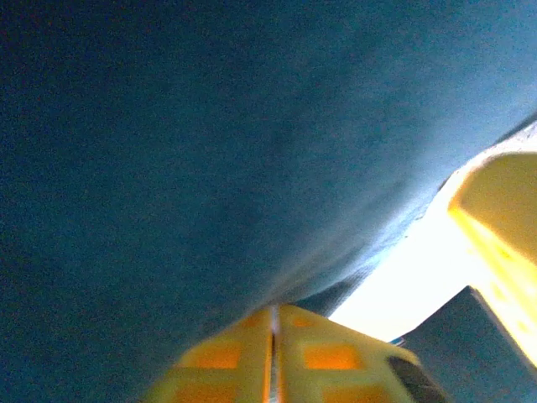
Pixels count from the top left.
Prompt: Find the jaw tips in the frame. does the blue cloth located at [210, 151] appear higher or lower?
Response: higher

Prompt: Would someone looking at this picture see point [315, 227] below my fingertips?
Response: nope

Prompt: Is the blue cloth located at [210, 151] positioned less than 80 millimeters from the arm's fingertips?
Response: yep

